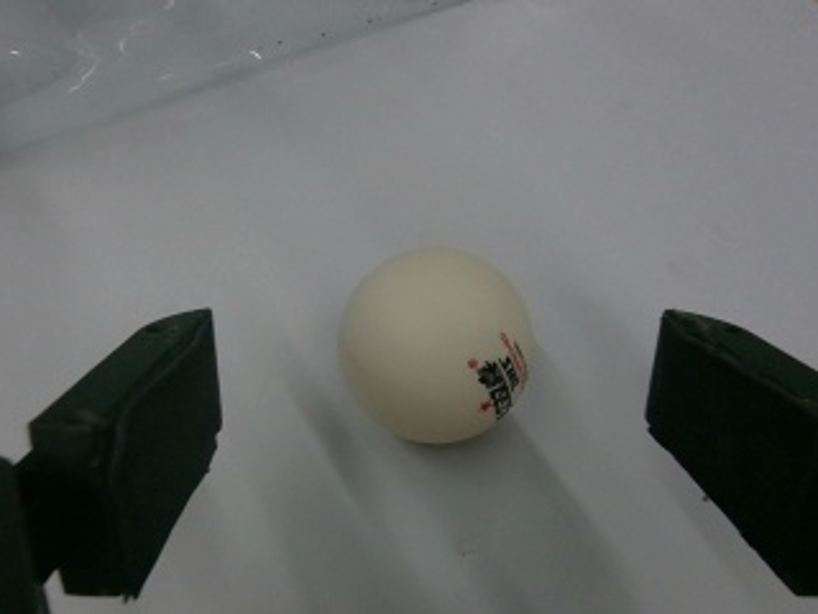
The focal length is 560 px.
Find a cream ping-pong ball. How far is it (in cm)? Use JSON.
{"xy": [435, 333], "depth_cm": 9.9}
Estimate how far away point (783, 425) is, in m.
0.068
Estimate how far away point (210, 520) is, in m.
0.113
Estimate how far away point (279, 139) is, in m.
0.165
